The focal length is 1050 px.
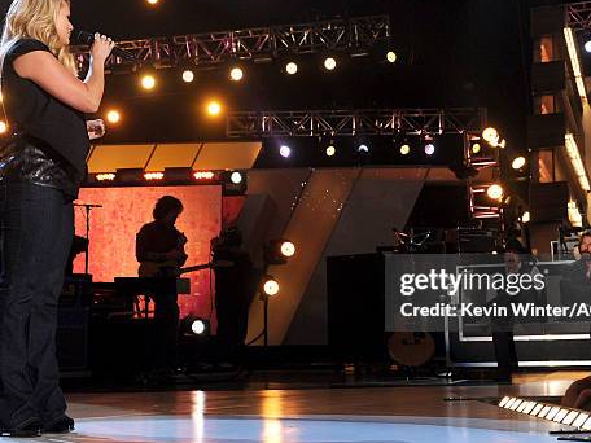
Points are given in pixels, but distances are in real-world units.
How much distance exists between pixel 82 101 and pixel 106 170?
13.5 m

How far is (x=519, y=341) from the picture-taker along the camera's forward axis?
9.41 meters

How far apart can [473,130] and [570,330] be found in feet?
21.8

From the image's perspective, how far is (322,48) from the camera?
1366 cm

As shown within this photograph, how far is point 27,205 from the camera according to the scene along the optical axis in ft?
9.37

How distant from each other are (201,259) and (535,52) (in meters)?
7.02

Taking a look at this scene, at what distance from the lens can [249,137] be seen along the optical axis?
49.3 feet

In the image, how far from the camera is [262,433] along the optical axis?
3.14 meters

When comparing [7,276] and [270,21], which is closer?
[7,276]

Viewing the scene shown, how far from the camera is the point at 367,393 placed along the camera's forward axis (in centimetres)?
612

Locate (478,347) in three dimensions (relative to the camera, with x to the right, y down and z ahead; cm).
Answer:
(153, 106, 882)

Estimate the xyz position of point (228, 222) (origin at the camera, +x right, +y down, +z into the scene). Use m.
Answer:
(-0.82, 0.01, 12.97)

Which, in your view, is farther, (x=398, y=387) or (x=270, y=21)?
(x=270, y=21)

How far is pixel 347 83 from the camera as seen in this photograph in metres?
15.4

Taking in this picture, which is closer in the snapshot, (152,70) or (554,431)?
(554,431)

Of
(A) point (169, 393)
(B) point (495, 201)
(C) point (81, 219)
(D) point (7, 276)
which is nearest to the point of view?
(D) point (7, 276)

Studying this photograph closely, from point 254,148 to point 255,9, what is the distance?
82.1 inches

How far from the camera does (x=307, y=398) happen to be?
18.0 feet

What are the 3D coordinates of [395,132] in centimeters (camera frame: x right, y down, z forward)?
(141, -124, 1472)

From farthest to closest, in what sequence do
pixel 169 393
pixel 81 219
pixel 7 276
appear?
pixel 81 219 → pixel 169 393 → pixel 7 276

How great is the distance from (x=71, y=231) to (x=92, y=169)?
44.8 ft

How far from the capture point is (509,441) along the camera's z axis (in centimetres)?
293

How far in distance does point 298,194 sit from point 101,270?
3.23 m
